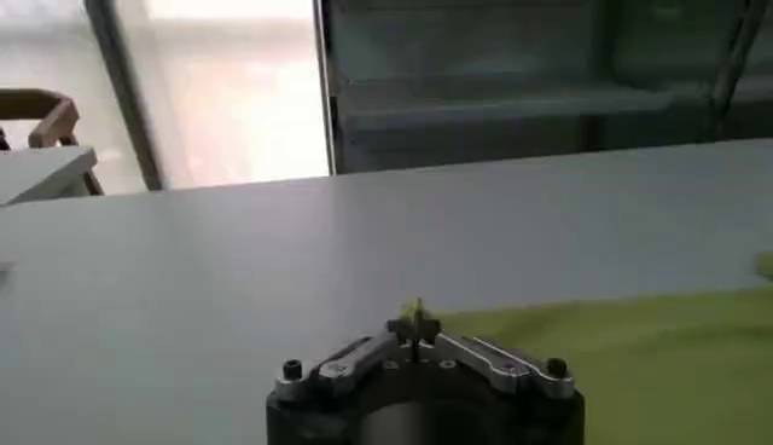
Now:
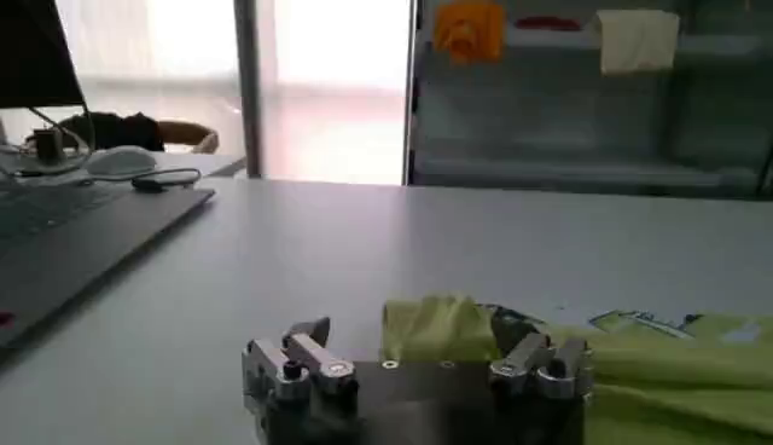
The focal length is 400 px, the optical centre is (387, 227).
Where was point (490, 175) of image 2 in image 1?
[429, 121]
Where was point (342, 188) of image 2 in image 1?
[237, 193]
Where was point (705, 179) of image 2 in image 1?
[654, 99]
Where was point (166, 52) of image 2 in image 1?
out of view
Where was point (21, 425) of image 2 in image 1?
out of view
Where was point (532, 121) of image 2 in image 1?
[465, 47]
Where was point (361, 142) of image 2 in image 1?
[269, 90]
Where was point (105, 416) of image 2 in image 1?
out of view
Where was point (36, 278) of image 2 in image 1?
out of view
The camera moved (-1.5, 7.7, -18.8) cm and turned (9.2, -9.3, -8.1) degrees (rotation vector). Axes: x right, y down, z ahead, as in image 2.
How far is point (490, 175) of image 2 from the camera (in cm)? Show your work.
In image 1: (429, 121)
Lens distortion: small
Corrected for the turn = (429, 121) rotated by (-9.2, 9.3, 8.1) degrees = (504, 197)
Disparity in y = 197 - 175 = 22 px
Pixels from centre = 197 - 227 = -30 px
Depth = (focal length × move down - pixels from centre × move ahead) / disparity = (400 × 7.7 - (-30) × (-18.8)) / 22 = (3080 - 564) / 22 = 2516 / 22 = 114.4 cm
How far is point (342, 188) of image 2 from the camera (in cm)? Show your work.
In image 1: (237, 193)
Lens distortion: small
Corrected for the turn = (237, 193) rotated by (-9.2, 9.3, 8.1) degrees = (309, 242)
Disparity in y = 242 - 188 = 54 px
Pixels from centre = 242 - 227 = 15 px
Depth = (focal length × move down - pixels from centre × move ahead) / disparity = (400 × 7.7 - 15 × (-18.8)) / 54 = (3080 - (-282)) / 54 = 3362 / 54 = 62.3 cm
